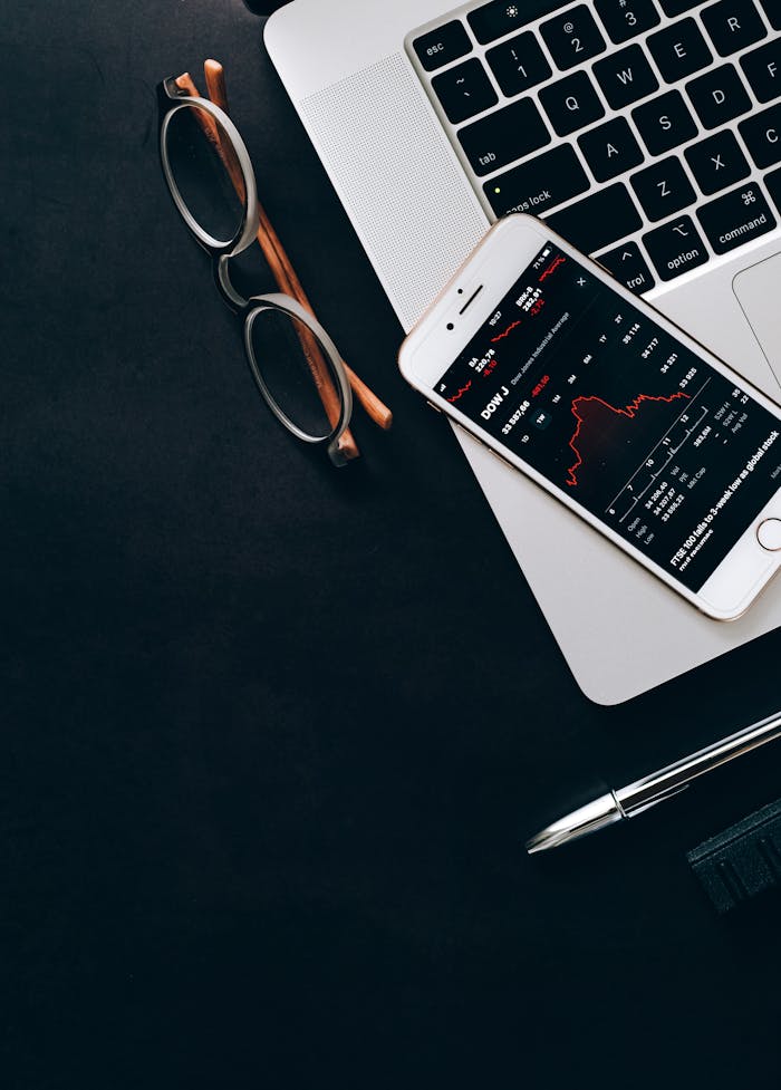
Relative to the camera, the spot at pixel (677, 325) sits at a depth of 433mm.
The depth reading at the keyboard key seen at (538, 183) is 423mm.
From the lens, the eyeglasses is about 468mm away.
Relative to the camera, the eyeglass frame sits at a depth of 457mm.
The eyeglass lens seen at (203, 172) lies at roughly 467mm from the camera.
